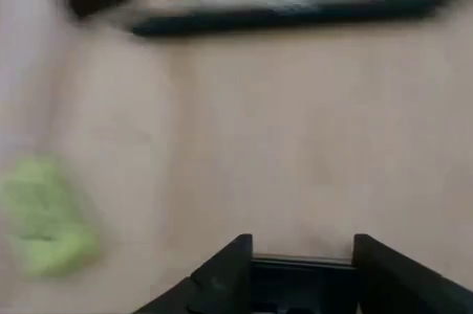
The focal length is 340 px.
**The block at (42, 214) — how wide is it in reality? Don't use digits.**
Three centimetres.

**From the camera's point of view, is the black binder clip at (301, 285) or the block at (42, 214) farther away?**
The block.

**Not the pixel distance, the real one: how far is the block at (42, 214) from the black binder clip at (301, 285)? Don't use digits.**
Ten centimetres.

